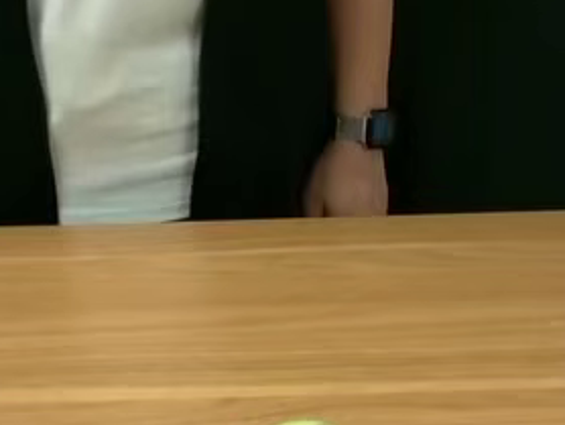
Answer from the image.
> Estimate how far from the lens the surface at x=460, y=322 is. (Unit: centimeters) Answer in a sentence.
The z-distance from the camera to the surface at x=460, y=322 is 49.8 cm.
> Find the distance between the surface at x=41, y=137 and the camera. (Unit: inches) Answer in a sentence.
Measured from the camera, the surface at x=41, y=137 is 26.4 in away.
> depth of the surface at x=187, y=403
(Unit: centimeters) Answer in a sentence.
The distance between the lens and the surface at x=187, y=403 is 42.8 cm.
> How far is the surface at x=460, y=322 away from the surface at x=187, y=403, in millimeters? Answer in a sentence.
distance from the surface at x=460, y=322 to the surface at x=187, y=403 is roughly 179 mm
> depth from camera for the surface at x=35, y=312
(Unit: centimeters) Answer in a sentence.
The surface at x=35, y=312 lies at roughly 52.2 cm from the camera.
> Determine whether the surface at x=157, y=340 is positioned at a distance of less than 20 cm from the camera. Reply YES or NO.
NO.
